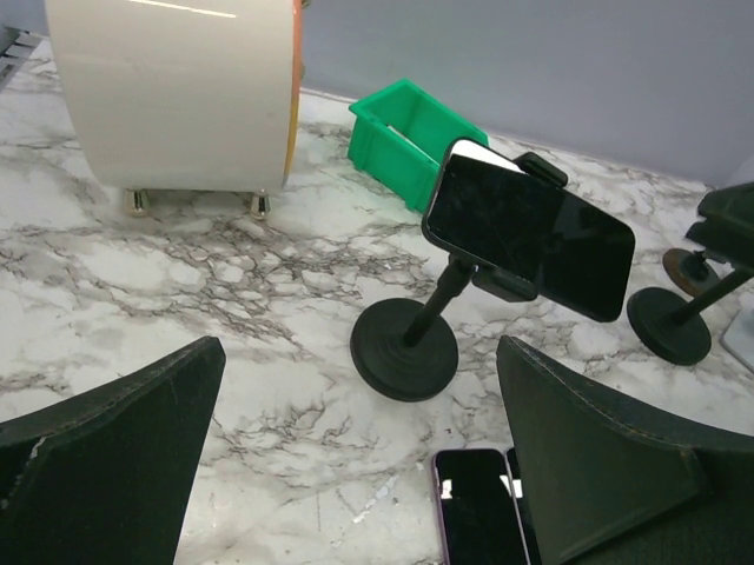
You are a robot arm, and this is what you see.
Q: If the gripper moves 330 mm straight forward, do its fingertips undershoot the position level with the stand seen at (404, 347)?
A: Nope.
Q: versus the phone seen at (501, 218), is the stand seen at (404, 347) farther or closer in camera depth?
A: farther
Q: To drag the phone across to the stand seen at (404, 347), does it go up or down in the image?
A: down
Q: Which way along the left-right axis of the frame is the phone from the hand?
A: right
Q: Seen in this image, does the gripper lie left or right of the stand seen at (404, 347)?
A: left
